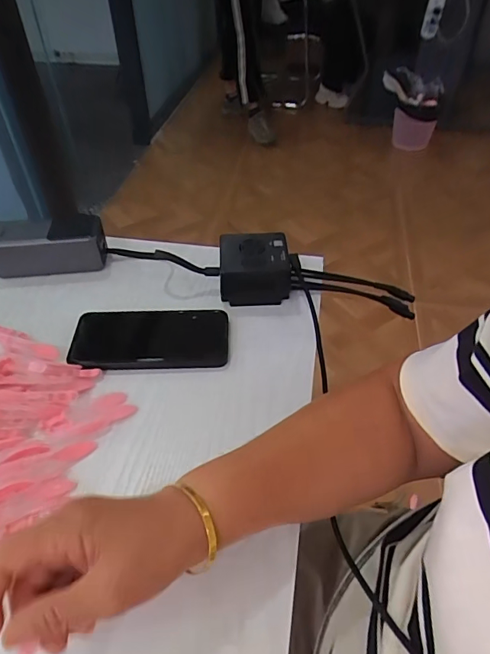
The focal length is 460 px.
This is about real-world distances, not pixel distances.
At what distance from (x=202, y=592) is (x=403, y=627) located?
0.438ft

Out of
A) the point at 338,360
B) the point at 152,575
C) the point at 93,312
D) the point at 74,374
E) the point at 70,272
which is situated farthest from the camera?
the point at 338,360

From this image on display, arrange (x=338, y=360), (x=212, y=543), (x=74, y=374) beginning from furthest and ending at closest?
(x=338, y=360), (x=74, y=374), (x=212, y=543)

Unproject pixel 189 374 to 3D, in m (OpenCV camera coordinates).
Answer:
(-0.055, 0.046, 0.448)

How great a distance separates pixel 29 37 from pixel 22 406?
1.34 m

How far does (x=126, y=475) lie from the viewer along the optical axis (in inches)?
14.86

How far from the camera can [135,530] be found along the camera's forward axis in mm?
258

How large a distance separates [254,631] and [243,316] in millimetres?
298

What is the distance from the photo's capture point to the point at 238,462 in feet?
1.04

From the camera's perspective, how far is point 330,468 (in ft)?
1.05

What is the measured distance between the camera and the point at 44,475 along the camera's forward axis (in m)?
0.36

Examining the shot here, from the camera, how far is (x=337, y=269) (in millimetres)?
2052

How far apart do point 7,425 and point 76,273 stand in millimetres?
227

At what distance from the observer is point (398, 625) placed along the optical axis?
11.95 inches

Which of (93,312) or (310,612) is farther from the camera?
(93,312)

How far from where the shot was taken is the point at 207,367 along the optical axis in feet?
1.48

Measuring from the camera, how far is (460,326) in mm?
1769

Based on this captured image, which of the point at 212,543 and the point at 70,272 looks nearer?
the point at 212,543

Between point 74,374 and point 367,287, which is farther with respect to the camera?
point 367,287

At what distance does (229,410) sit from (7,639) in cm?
23.2

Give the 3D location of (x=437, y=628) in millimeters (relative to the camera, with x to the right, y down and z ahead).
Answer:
(109, 171, 258)

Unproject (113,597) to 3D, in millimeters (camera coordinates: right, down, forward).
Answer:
(-68, 141, 237)

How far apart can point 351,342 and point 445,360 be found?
51.95 inches
